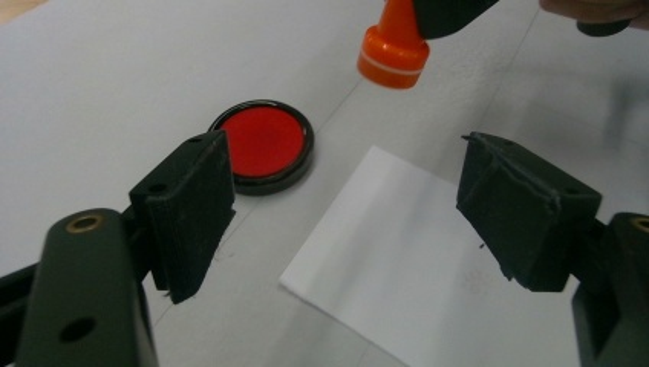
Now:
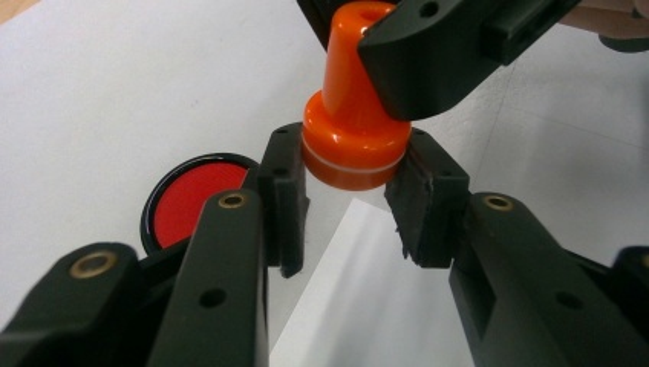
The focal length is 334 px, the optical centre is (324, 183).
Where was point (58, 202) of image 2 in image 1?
[134, 128]
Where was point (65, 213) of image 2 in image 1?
[139, 136]
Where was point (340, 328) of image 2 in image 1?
[357, 234]
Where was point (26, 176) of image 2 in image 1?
[107, 107]
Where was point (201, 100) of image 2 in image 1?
[251, 62]
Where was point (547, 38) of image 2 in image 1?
[541, 42]
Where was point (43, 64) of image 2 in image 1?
[117, 22]
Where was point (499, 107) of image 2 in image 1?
[496, 91]
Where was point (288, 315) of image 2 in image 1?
[317, 222]
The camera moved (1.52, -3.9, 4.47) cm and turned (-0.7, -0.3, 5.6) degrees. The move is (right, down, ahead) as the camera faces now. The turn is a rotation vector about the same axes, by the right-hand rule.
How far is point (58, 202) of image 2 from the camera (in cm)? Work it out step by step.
Match in image 1: (134, 128)
Lens distortion: small
Corrected for the turn = (134, 128) rotated by (0.7, 0.3, -5.6) degrees = (131, 143)
Disparity in x = 131 − 58 = 73 px
Pixels from centre = 131 − 324 = -193 px
Depth = (focal length × move right − pixels from centre × move ahead) ÷ disparity = (334 × 1.52 − (-193) × 4.47) ÷ 73 = (507.68 − (-862.71)) ÷ 73 = 1370.39 ÷ 73 = 18.8 cm
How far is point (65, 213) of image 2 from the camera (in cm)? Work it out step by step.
Match in image 1: (139, 136)
Lens distortion: small
Corrected for the turn = (139, 136) rotated by (0.7, 0.3, -5.6) degrees = (137, 150)
Disparity in x = 137 − 65 = 72 px
Pixels from centre = 137 − 324 = -187 px
Depth = (focal length × move right − pixels from centre × move ahead) ÷ disparity = (334 × 1.52 − (-187) × 4.47) ÷ 72 = (507.68 − (-835.89)) ÷ 72 = 1343.57 ÷ 72 = 18.7 cm
